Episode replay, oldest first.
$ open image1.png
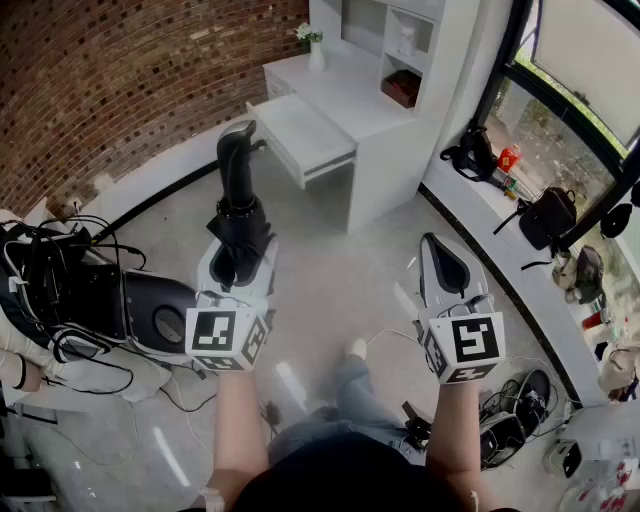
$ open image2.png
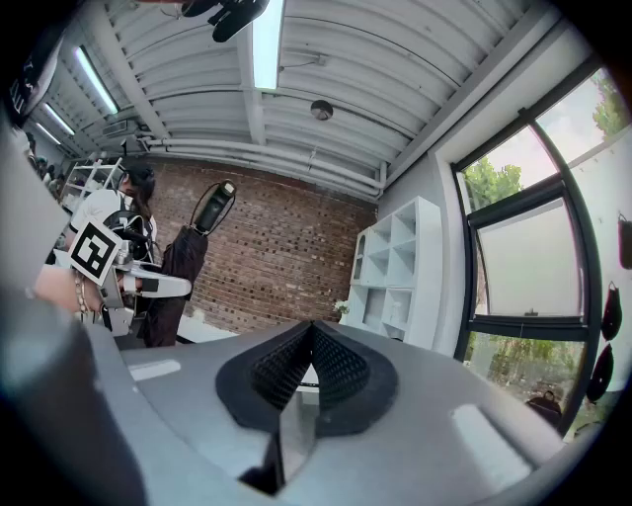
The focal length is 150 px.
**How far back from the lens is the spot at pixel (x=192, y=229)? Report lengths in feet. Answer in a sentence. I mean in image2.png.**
Measured from the camera, the spot at pixel (x=192, y=229) is 0.7 ft away.

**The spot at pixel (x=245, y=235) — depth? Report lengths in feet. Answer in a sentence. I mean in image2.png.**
From the lens, the spot at pixel (x=245, y=235) is about 5.4 ft away.

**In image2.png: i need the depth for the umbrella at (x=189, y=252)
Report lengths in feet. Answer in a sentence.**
The range from the camera to the umbrella at (x=189, y=252) is 0.7 ft.

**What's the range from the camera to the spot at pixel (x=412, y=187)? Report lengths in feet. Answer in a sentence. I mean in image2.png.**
Seen from the camera, the spot at pixel (x=412, y=187) lies at a depth of 4.6 ft.

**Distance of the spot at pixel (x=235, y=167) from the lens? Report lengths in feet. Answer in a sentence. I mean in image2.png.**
The range from the camera to the spot at pixel (x=235, y=167) is 5.8 ft.

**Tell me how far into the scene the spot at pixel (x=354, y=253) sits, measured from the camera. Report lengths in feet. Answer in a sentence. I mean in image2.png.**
The depth at the spot at pixel (x=354, y=253) is 6.1 ft.

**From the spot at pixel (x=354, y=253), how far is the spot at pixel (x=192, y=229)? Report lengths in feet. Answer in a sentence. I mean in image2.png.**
The estimated distance from the spot at pixel (x=192, y=229) to the spot at pixel (x=354, y=253) is 5.9 ft.

